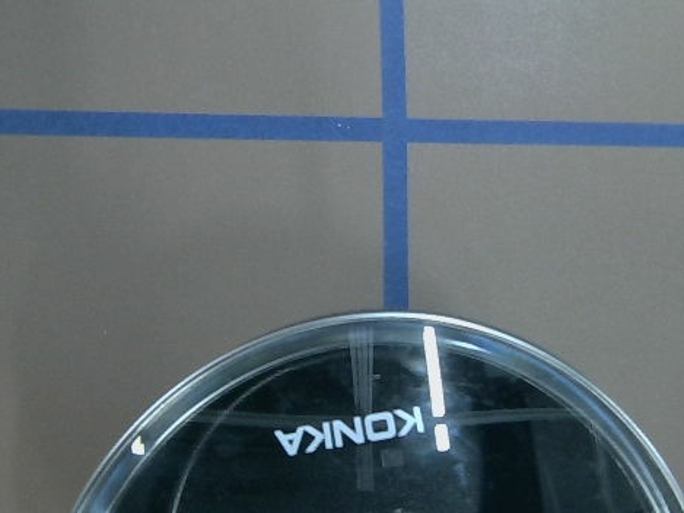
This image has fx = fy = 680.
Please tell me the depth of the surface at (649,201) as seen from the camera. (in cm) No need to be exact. 28 centimeters.
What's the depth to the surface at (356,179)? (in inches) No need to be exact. 11 inches.
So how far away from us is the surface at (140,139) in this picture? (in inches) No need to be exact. 11 inches.
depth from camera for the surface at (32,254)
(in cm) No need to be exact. 27 centimeters.
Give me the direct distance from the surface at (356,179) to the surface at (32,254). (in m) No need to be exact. 0.13 meters.
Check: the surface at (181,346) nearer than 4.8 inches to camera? No.
